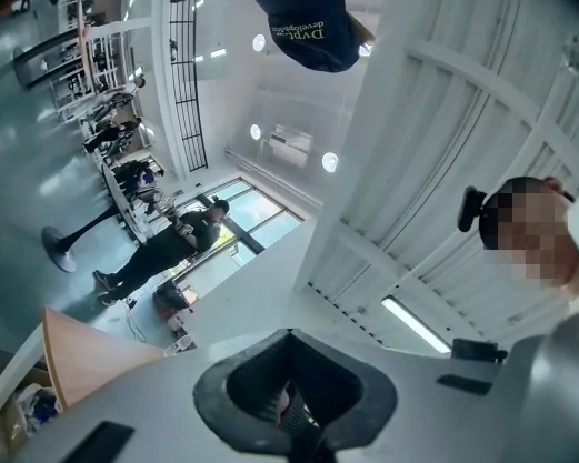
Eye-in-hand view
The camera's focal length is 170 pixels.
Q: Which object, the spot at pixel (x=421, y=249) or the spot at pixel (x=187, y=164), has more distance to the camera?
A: The spot at pixel (x=187, y=164).
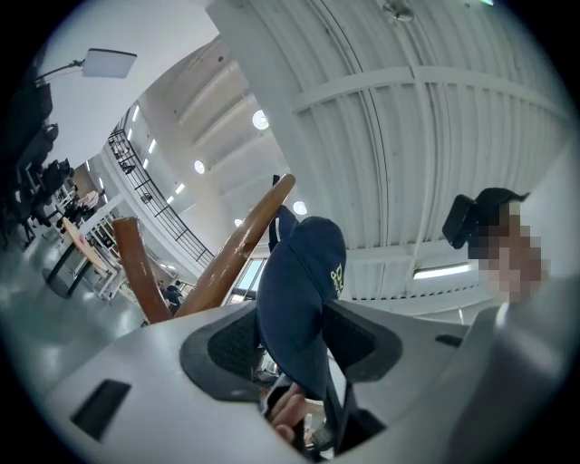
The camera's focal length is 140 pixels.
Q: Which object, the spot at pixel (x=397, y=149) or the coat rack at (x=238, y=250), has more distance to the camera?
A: The spot at pixel (x=397, y=149).
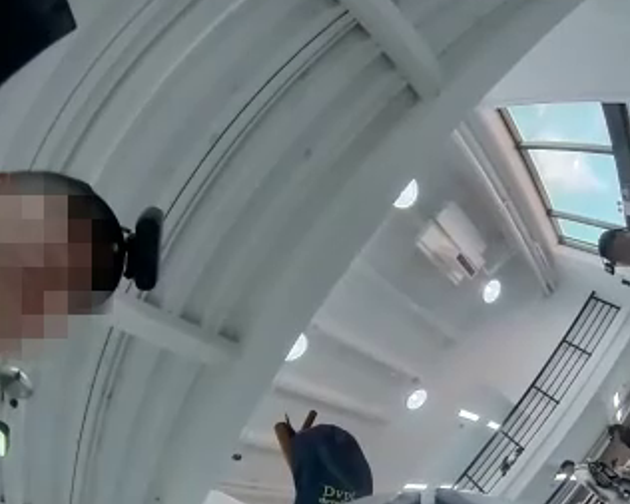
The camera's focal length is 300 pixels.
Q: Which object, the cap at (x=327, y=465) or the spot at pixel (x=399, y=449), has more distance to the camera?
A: The spot at pixel (x=399, y=449).
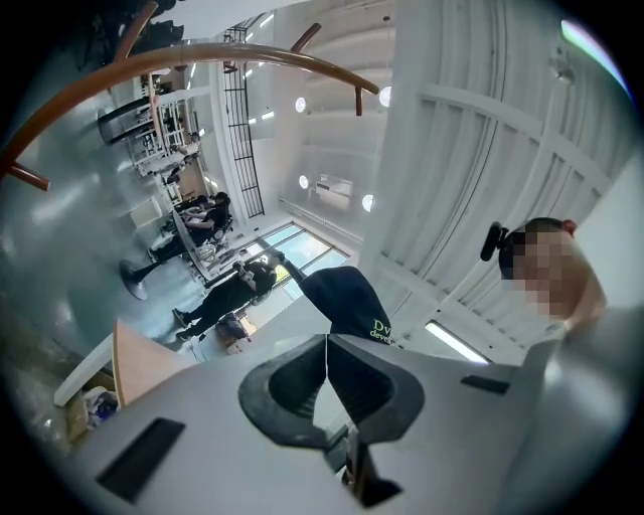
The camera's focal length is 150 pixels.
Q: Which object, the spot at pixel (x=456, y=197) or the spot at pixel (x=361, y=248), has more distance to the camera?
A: The spot at pixel (x=361, y=248).
